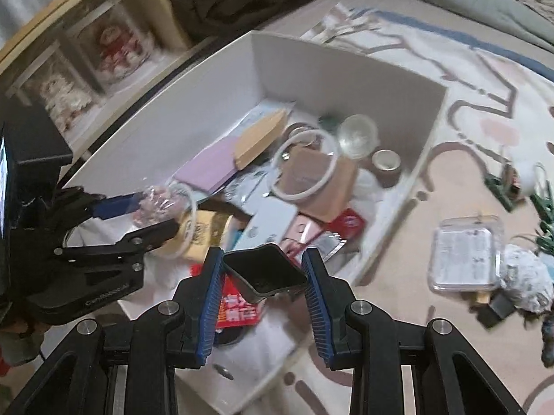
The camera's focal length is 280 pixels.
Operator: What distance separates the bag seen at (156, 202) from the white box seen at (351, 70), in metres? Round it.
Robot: 0.24 m.
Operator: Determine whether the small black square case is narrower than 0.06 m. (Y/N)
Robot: Y.
